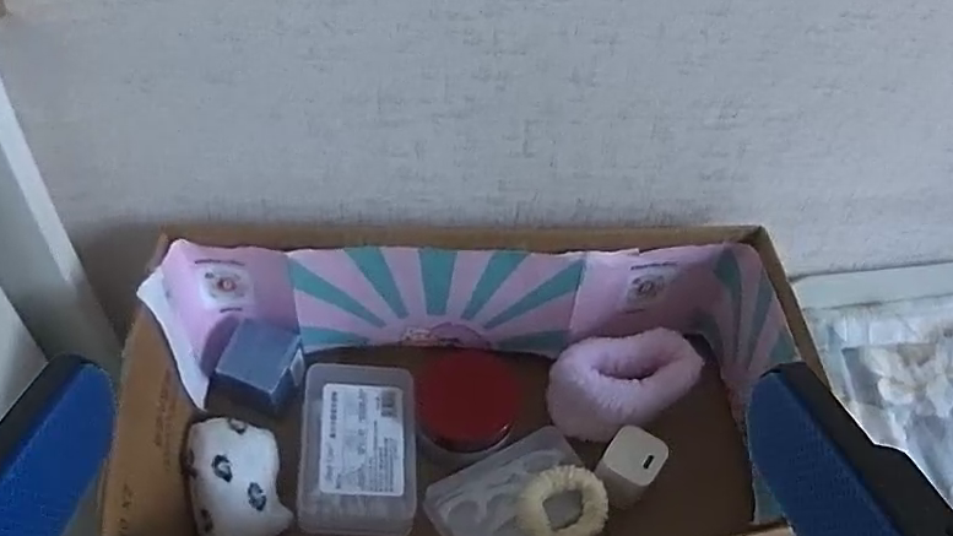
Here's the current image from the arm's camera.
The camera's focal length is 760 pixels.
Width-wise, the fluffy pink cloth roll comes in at 5cm.
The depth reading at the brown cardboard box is 36cm.
